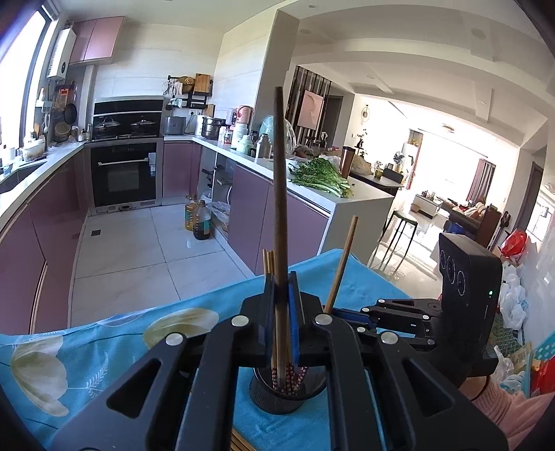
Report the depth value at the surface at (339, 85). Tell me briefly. Roughly 362 cm.
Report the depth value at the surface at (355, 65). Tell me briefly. Roughly 265 cm.
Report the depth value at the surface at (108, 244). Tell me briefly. Roughly 139 cm.
